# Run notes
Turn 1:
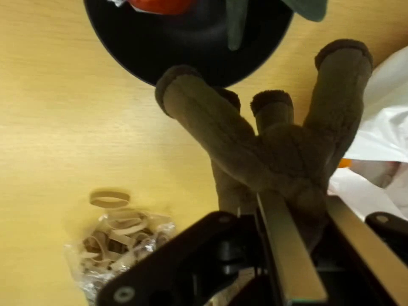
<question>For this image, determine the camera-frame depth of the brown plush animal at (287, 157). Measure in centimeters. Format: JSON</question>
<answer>{"result_cm": 12.6}</answer>
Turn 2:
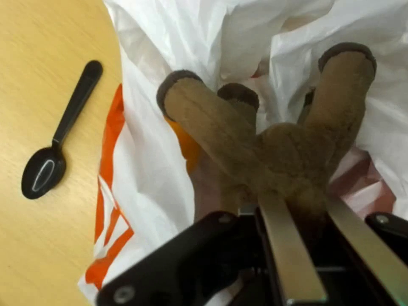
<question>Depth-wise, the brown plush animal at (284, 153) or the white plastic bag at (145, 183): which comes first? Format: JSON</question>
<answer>{"result": "brown plush animal"}</answer>
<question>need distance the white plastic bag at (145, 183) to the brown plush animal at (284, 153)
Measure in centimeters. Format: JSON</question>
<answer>{"result_cm": 11.8}</answer>
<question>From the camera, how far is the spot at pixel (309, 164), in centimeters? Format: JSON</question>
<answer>{"result_cm": 12.4}</answer>
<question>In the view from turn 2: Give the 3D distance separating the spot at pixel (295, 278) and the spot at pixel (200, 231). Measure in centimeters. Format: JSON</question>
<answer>{"result_cm": 4.1}</answer>
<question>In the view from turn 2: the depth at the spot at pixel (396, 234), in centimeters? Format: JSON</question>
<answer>{"result_cm": 10.9}</answer>
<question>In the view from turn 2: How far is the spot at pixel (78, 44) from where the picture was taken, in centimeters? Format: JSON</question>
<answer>{"result_cm": 31.8}</answer>
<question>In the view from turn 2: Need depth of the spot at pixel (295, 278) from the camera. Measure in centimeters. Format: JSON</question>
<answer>{"result_cm": 7.8}</answer>
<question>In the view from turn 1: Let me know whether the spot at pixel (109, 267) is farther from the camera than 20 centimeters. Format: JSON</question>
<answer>{"result": true}</answer>
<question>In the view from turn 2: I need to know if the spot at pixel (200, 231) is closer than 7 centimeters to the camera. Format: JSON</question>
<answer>{"result": false}</answer>
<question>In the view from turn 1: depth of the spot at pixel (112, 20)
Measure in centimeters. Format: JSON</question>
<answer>{"result_cm": 29.2}</answer>
